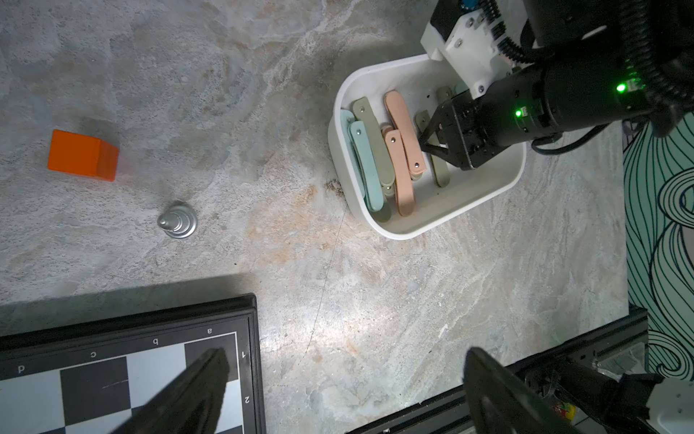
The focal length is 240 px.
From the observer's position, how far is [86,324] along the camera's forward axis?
8.04 inches

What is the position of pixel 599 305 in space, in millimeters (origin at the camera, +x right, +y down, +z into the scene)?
(507, 155, 478)

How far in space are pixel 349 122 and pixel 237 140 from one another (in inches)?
4.75

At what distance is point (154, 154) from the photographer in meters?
0.227

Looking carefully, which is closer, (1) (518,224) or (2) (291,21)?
(2) (291,21)

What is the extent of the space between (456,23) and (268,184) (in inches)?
8.82

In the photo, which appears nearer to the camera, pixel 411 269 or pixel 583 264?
pixel 411 269

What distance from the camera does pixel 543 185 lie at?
0.419 meters

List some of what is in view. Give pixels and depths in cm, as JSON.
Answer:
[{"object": "chessboard", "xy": [112, 376], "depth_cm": 18.6}, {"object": "white storage box", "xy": [432, 221], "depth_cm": 26.0}, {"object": "orange block", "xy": [82, 153], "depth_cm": 18.7}, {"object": "pale olive fruit knife", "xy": [441, 174], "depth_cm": 33.3}, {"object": "silver chess pawn", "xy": [177, 221], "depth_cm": 19.9}]

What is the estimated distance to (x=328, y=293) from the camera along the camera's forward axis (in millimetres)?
287

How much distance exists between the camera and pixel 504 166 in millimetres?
325

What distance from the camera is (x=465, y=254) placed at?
359 millimetres

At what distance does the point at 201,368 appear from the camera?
81 millimetres

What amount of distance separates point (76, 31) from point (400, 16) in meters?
0.338

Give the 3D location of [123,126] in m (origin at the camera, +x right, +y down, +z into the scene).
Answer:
(-0.198, -0.080, 0.219)

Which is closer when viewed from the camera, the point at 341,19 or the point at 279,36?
the point at 279,36

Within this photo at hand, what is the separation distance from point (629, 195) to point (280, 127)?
2.511 ft

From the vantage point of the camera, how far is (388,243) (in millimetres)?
315
